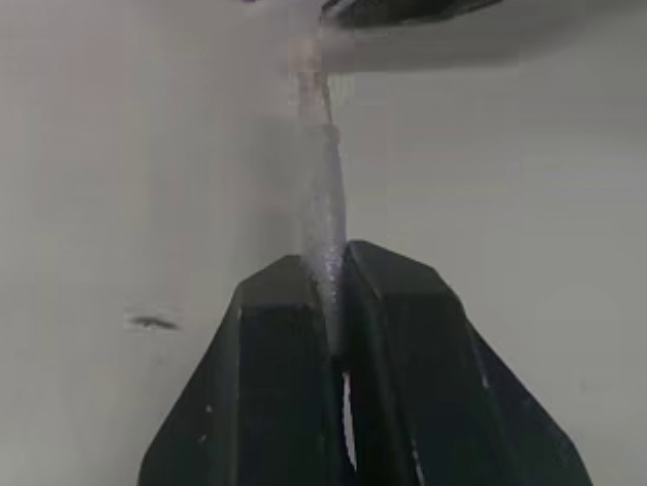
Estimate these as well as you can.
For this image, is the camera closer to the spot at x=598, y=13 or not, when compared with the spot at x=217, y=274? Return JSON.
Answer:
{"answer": false}
